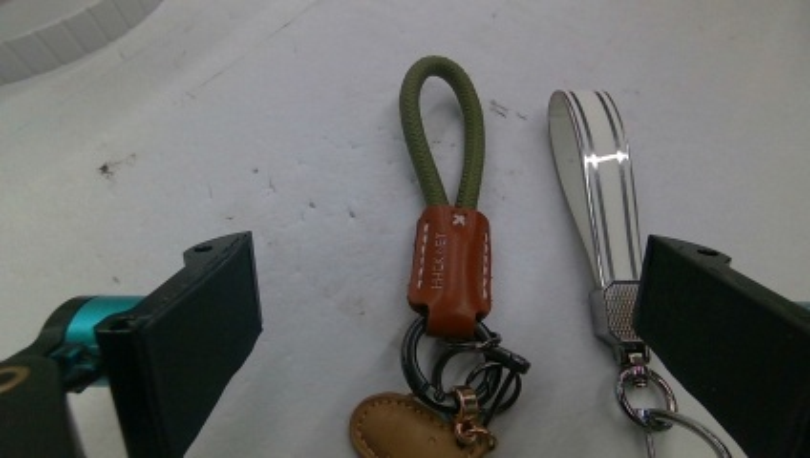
To drag the keychain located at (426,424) across to the tan leather charm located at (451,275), does it go up or down in the image?
Answer:
up
Assess: is the tan leather charm narrow enough for a finger spread of 1 centimeter?
Answer:
nope
The tan leather charm stays where it is. Does the tan leather tag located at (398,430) need to move up or down in the image to get there?
Answer:
up
